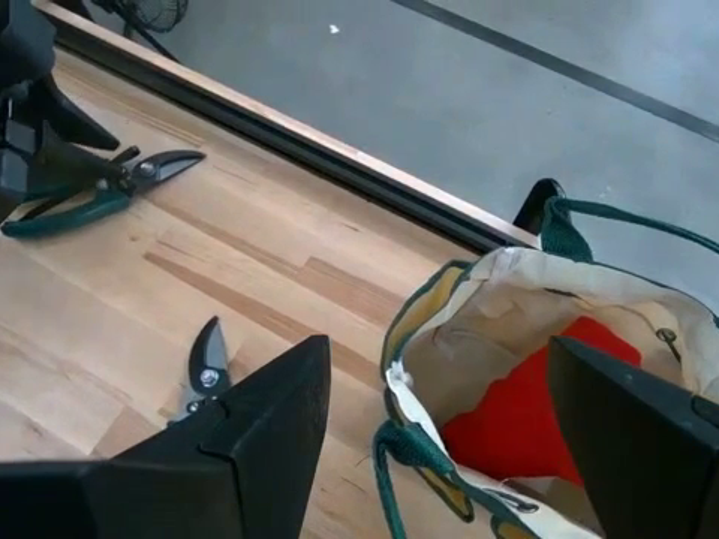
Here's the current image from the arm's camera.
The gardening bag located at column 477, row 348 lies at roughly 0.359m from the camera.
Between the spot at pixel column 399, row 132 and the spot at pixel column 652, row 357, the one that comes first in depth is the spot at pixel column 652, row 357.
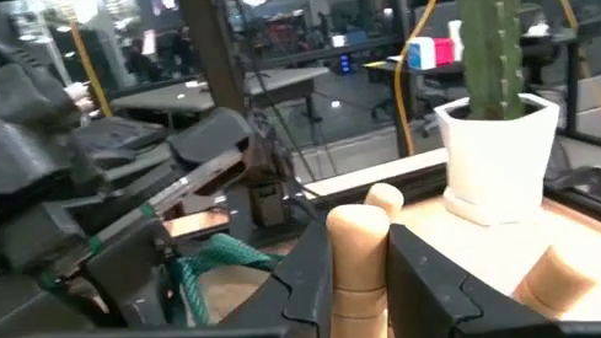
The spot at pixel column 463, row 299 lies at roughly 0.063m from the camera.
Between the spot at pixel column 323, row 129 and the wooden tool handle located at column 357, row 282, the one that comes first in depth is the wooden tool handle located at column 357, row 282.
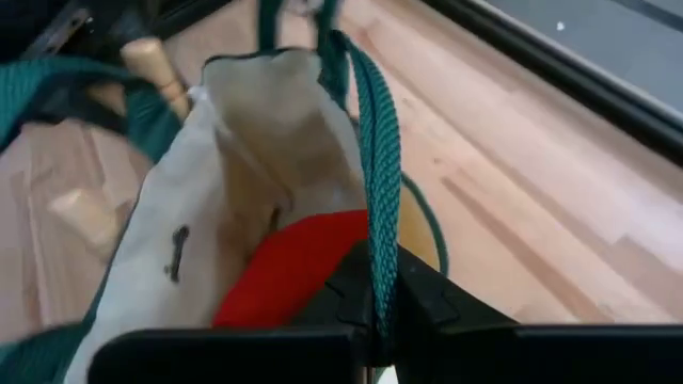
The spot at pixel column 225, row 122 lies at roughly 0.200m from the camera.
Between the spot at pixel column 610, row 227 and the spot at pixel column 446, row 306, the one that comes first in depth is the spot at pixel column 446, row 306.
